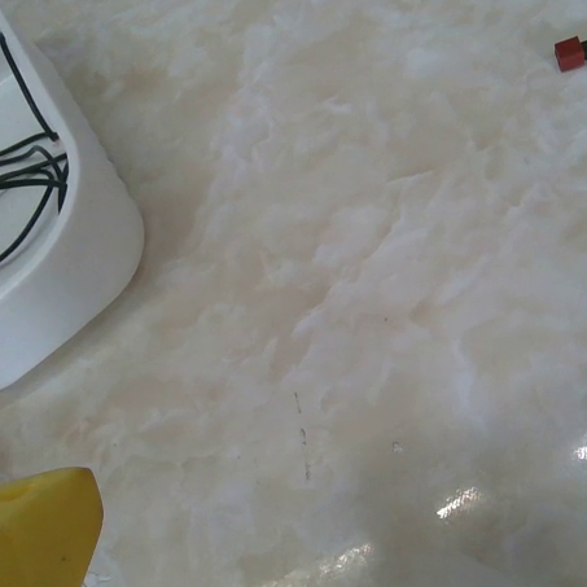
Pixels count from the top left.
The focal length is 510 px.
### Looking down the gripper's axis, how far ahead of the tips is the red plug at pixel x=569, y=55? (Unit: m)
0.191 m

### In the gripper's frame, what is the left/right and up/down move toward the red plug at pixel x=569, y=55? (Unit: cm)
10.3 cm to the right, 7.3 cm up

